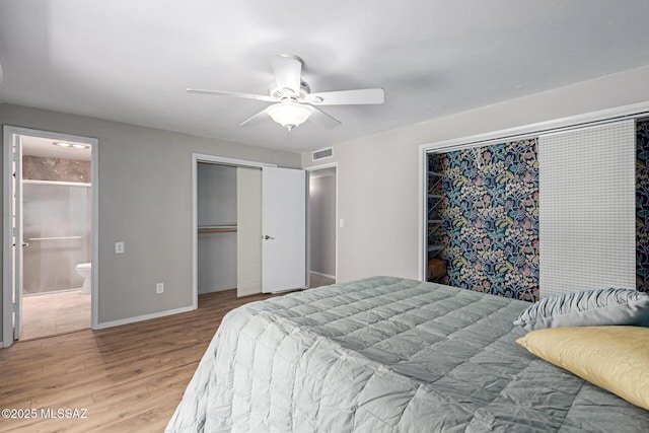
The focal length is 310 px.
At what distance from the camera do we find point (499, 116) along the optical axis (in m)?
2.93

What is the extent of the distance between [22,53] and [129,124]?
5.32ft

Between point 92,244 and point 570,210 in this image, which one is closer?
point 570,210

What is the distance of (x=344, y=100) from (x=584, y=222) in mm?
2213

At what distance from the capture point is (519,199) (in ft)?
12.3

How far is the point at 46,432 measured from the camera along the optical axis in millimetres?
1831

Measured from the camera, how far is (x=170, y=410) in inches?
80.1

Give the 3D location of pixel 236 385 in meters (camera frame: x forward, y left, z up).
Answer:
(1.53, 0.43, -0.84)

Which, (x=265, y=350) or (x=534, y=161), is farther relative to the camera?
(x=534, y=161)

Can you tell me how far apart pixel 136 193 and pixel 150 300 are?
1.32 metres

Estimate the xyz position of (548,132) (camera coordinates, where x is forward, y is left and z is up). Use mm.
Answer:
(2732, -1980, 745)

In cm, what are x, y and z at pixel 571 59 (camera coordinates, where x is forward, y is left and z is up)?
(211, -169, 107)

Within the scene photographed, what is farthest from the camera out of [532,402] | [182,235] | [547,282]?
[182,235]

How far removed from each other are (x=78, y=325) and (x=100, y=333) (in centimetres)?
51

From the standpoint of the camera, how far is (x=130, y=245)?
3.66 metres

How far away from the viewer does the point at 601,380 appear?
0.93m

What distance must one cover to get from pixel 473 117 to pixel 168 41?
274cm

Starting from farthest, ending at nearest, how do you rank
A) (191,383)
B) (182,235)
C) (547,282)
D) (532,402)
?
(182,235), (547,282), (191,383), (532,402)

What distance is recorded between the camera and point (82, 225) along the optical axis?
5359 millimetres

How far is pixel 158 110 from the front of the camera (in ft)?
10.3

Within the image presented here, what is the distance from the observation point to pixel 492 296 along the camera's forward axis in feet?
6.84

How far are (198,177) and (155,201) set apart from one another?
122cm
